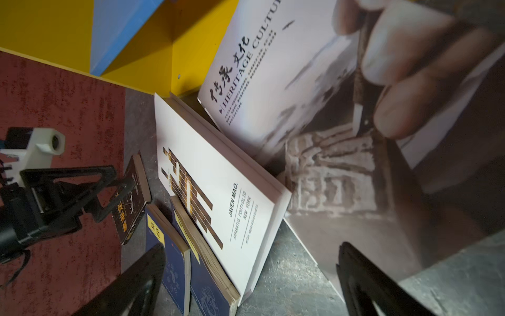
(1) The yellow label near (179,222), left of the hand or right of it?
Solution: Left.
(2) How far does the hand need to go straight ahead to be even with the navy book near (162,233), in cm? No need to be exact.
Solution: 19 centimeters.
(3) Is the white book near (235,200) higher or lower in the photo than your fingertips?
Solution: Higher.
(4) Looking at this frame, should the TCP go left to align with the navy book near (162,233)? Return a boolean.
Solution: True
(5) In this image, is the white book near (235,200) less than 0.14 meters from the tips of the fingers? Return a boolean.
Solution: True
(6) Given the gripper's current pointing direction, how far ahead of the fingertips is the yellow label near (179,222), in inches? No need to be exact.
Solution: 6 inches.
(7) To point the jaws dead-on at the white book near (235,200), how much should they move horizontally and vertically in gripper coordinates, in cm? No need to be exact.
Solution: Left: 2 centimeters; down: 3 centimeters.
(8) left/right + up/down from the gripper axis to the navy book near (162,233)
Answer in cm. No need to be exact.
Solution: Left: 18 centimeters; down: 20 centimeters.
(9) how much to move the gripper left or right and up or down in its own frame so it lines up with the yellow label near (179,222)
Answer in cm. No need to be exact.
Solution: Left: 12 centimeters; down: 15 centimeters.
